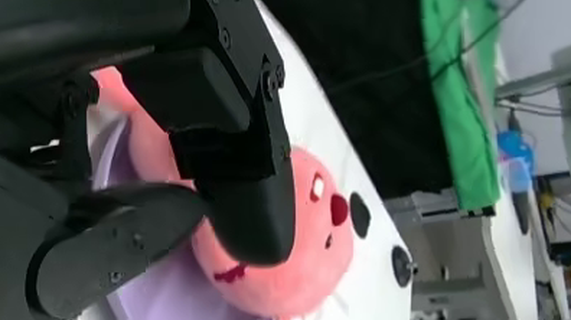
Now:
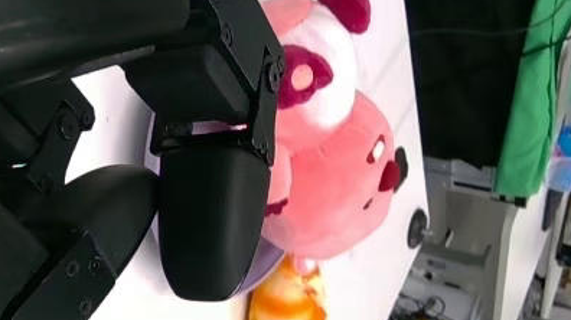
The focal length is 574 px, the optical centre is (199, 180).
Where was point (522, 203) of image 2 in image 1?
[491, 212]
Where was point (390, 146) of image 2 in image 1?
[331, 183]
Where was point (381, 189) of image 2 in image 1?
[335, 223]
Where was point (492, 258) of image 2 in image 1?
[487, 275]
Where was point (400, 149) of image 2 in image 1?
[353, 194]
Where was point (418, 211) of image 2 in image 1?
[396, 248]
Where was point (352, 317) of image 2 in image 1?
out of view
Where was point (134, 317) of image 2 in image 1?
out of view
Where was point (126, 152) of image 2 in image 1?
hidden
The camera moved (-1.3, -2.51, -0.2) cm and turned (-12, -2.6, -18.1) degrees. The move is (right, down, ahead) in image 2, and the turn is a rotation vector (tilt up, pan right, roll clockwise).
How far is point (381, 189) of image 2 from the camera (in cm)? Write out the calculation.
Match in image 1: (335, 223)
Lens distortion: small
Without the rotation = (335, 223) rotated by (12, 2.6, 18.1) degrees = (361, 149)
Disparity in y = 149 − 189 = -40 px
Pixels from centre = 149 − 180 = -31 px
Depth = (focal length × move down − pixels from centre × move ahead) / disparity = (574 × (-2.51) − (-31) × (-0.2)) / (-40) = (-1440.74 − 6.2) / (-40) = -1446.94 / (-40) = 36.2 cm
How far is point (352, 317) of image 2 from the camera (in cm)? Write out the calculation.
Match in image 1: out of view, so can't triangulate
Estimated depth ≈ 66.6 cm
